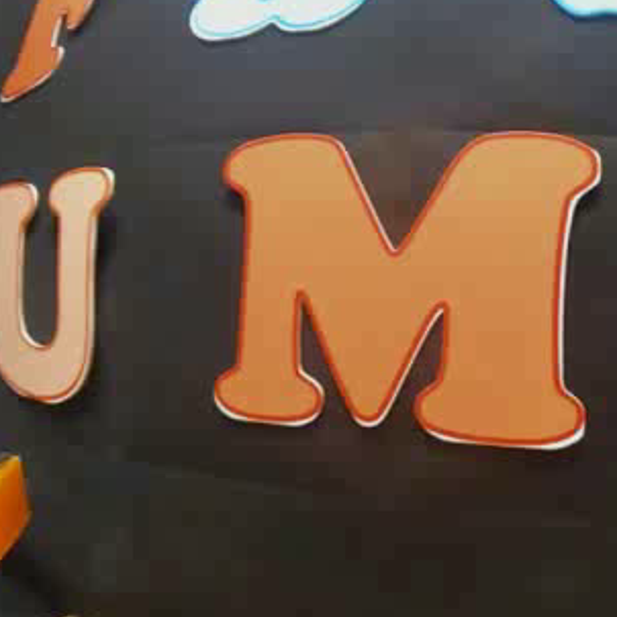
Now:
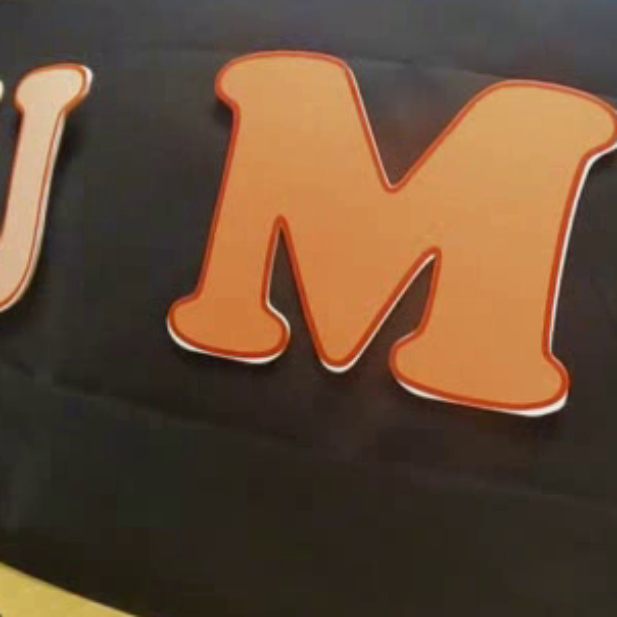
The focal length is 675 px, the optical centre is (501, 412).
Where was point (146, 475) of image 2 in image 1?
[213, 533]
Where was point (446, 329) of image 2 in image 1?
[463, 376]
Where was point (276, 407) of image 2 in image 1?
[320, 464]
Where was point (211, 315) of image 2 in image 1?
[251, 386]
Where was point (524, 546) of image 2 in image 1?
[568, 573]
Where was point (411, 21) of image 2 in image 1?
[390, 88]
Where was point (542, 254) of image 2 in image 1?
[542, 295]
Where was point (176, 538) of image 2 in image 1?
[248, 590]
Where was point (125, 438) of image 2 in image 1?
[191, 501]
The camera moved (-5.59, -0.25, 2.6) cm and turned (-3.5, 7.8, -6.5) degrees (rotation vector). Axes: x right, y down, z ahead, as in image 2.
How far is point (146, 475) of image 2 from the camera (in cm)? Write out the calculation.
Match in image 1: (213, 533)
Lens distortion: too large to triangulate
Depth ≈ 57.6 cm
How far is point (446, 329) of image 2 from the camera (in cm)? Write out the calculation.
Match in image 1: (463, 376)
Lens distortion: too large to triangulate
Depth ≈ 51.5 cm
